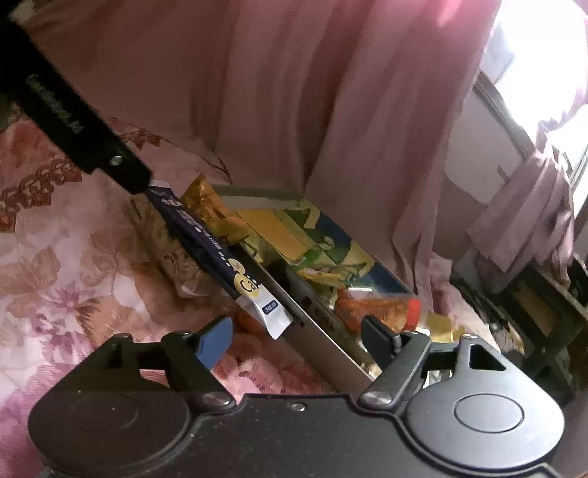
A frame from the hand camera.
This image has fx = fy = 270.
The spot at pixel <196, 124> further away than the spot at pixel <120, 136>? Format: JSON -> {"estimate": true}
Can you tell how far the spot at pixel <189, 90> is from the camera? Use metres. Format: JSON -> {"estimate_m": 0.471}
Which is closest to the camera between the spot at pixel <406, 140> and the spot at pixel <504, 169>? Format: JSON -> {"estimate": "spot at pixel <406, 140>"}
